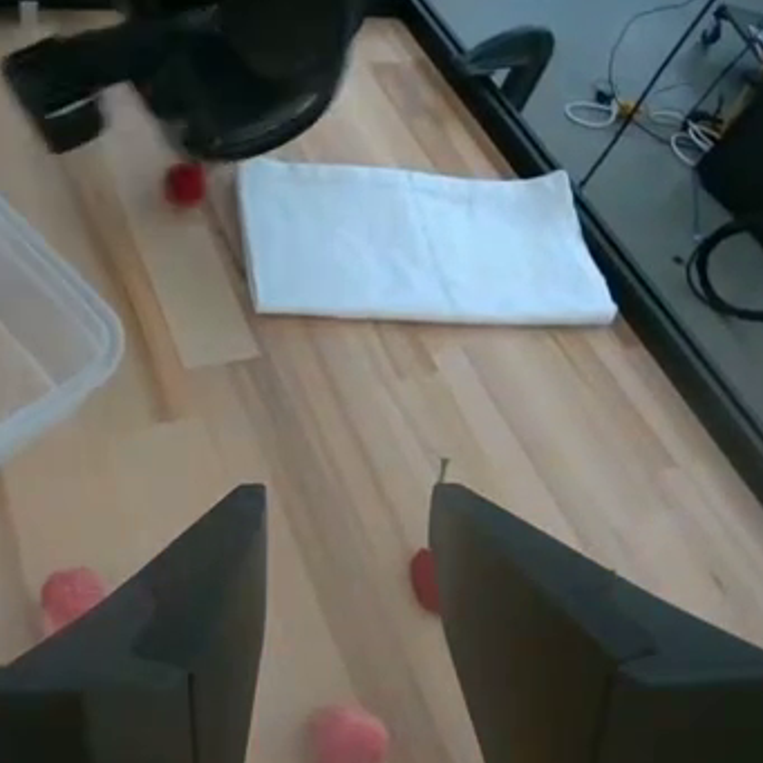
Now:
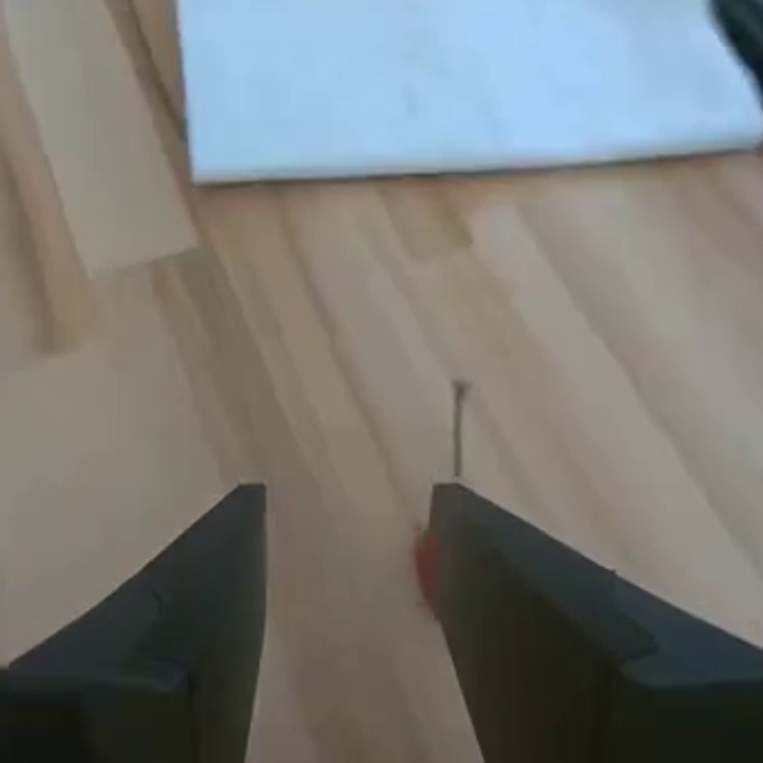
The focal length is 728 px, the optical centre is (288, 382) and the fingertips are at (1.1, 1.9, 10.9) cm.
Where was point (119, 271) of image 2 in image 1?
[207, 368]
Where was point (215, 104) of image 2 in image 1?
[269, 259]
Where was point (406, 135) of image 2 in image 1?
[392, 293]
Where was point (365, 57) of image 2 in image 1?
[364, 236]
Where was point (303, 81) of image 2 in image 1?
[325, 249]
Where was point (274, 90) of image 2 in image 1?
[306, 254]
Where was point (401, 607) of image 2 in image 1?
[408, 613]
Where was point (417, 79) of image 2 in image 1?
[397, 255]
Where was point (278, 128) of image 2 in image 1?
[310, 280]
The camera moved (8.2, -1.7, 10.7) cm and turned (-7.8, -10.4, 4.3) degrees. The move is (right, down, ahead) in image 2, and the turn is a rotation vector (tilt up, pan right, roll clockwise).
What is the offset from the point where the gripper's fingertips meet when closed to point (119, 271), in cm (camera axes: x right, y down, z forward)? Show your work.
Same point in image 1: (207, 368)
Lens distortion: small
With the camera's turn undone = (207, 368) rotated by (7.8, 10.4, -4.3) degrees = (335, 269)
Parallax in x = 335 - 119 = 216 px
Pixels from centre = 335 - 288 = 47 px
Depth = (focal length * move right - pixels from centre * move ahead) / parallax = (728 * 8.2 - 47 * 10.7) / 216 = (5969.6 - 502.9) / 216 = 5466.7 / 216 = 25.3 cm
Right of the camera = (x - centre x) * depth / focal length = (119 - 288) * 25.3 / 728 = -5.9 cm
Down from the camera = (y - centre y) * depth / focal length = (271 - 382) * 25.3 / 728 = -3.9 cm
Offset = (right, down, depth) - fingertips = (-5.9, -3.9, 25.3) - (1.1, 1.9, 10.9) = (-7.0, -5.8, 14.4) cm
Is that point where the fingertips would close? no
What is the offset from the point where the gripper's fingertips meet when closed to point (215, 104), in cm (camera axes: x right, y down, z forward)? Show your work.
Same point in image 1: (269, 259)
Lens distortion: small
With the camera's turn undone = (269, 259) rotated by (7.8, 10.4, -4.3) degrees = (390, 149)
Parallax in x = 390 - 215 = 175 px
Pixels from centre = 390 - 288 = 102 px
Depth = (focal length * move right - pixels from centre * move ahead) / parallax = (728 * 8.2 - 102 * 10.7) / 175 = (5969.6 - 1091.4) / 175 = 4878.2 / 175 = 27.9 cm
Right of the camera = (x - centre x) * depth / focal length = (215 - 288) * 27.9 / 728 = -2.8 cm
Down from the camera = (y - centre y) * depth / focal length = (104 - 382) * 27.9 / 728 = -10.7 cm
Offset = (right, down, depth) - fingertips = (-2.8, -10.7, 27.9) - (1.1, 1.9, 10.9) = (-3.9, -12.6, 17.0) cm
Is that point where the fingertips would close? no
